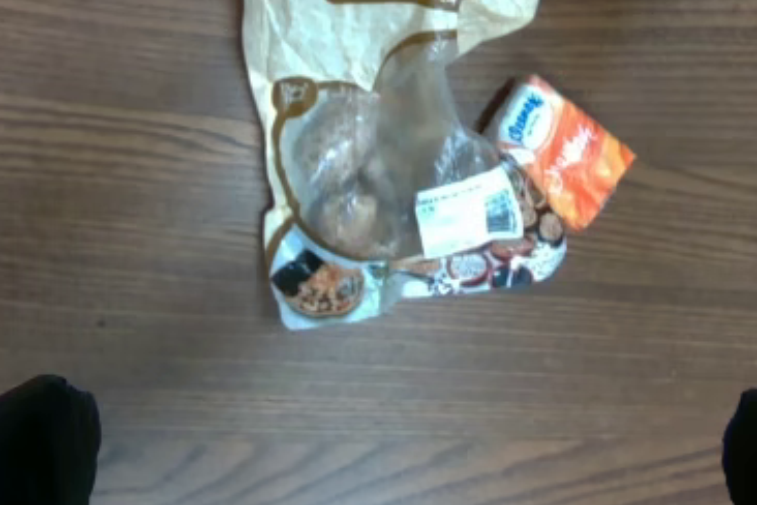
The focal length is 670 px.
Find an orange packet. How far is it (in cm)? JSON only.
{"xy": [573, 158], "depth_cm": 35.0}
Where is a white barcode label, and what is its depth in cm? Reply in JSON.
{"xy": [468, 210], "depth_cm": 30.8}
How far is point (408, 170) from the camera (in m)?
0.308
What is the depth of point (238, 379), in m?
0.335
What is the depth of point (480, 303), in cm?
36.8
